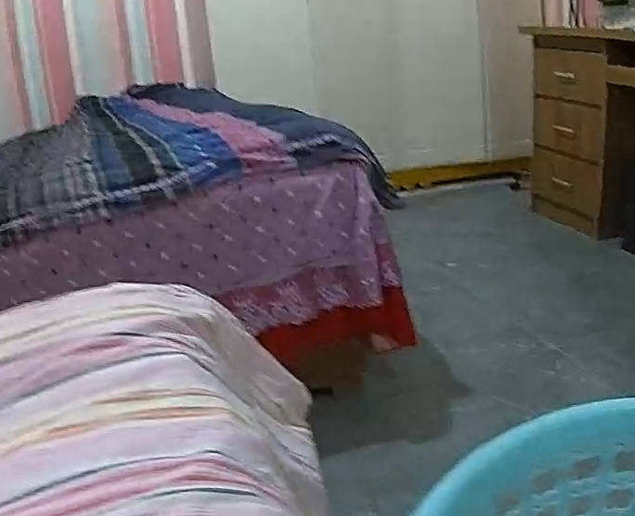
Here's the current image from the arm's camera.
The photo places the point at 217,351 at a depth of 16.4 in.
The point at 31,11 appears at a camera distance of 91.5 in.
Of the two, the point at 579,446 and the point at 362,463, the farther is the point at 362,463.
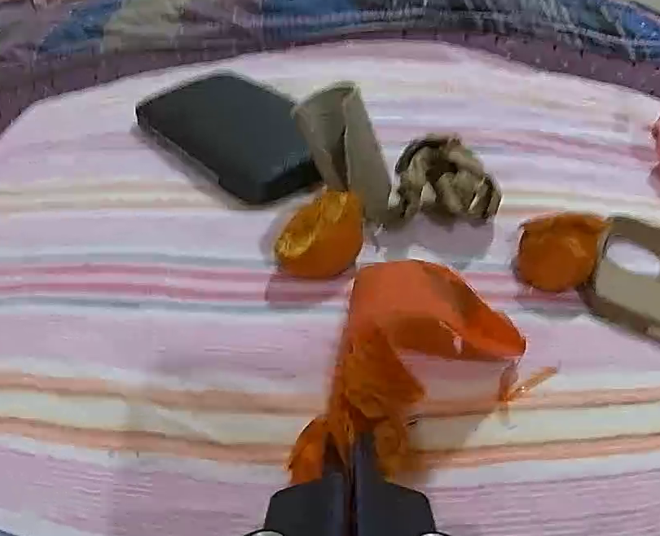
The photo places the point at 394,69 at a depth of 14.2 in.
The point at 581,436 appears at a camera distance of 5.4 in.
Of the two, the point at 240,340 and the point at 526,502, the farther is the point at 240,340.
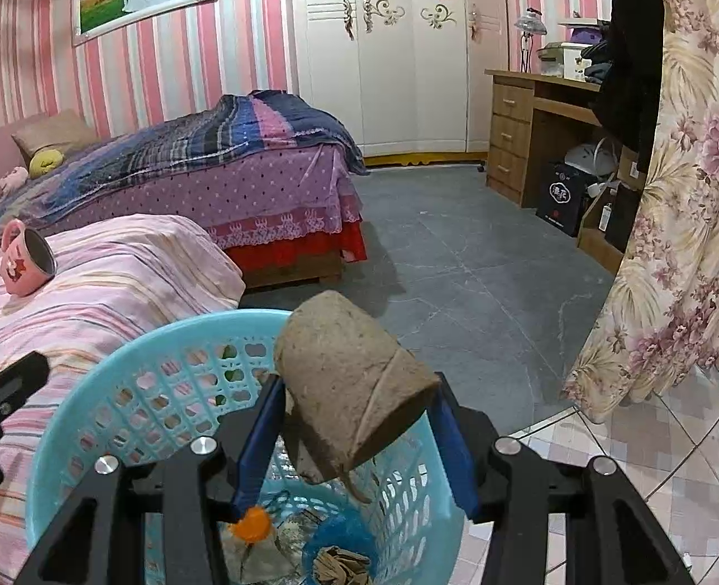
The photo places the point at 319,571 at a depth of 8.9 in.
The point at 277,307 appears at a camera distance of 41.8 in.
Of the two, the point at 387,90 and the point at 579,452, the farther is the point at 387,90.
